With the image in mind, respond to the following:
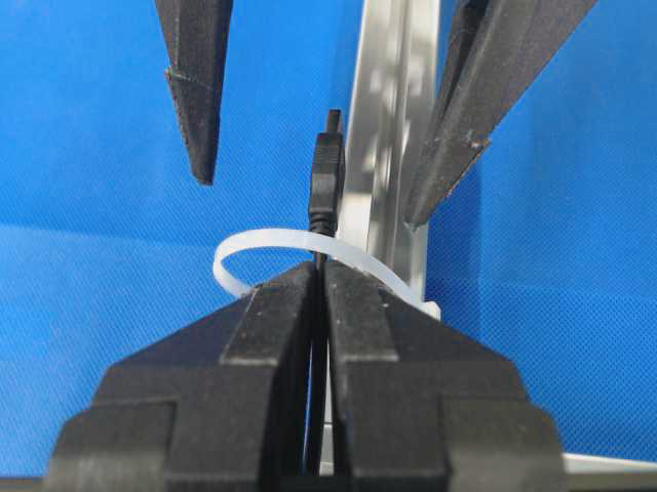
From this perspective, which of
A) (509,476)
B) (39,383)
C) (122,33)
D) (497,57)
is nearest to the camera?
(509,476)

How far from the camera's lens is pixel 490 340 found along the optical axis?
0.718ft

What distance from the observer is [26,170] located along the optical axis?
25.3 centimetres

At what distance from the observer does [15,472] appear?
7.90 inches

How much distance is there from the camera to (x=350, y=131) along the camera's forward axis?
0.225 metres

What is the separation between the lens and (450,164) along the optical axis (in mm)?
129

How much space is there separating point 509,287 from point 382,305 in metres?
0.122

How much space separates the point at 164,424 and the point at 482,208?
18.8 centimetres

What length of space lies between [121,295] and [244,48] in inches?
4.70

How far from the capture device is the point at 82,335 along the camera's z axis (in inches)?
8.71

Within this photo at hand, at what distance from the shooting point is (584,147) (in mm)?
255

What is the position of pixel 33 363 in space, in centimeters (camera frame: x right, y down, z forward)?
(-9.5, 3.5, 21.7)

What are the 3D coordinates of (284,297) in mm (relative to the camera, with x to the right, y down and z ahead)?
(-8, 8, 127)

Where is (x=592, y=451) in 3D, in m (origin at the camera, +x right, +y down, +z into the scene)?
(0.081, 0.060, 0.202)

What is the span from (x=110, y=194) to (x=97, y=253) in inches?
0.99

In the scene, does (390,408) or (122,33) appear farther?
(122,33)

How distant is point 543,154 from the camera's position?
0.254m

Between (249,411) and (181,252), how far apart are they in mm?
165

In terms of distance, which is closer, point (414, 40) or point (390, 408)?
point (390, 408)

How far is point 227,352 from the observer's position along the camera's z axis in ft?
0.308

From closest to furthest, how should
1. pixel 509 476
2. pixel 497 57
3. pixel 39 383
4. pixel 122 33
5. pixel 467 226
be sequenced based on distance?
1. pixel 509 476
2. pixel 497 57
3. pixel 39 383
4. pixel 467 226
5. pixel 122 33

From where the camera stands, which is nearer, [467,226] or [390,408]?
[390,408]
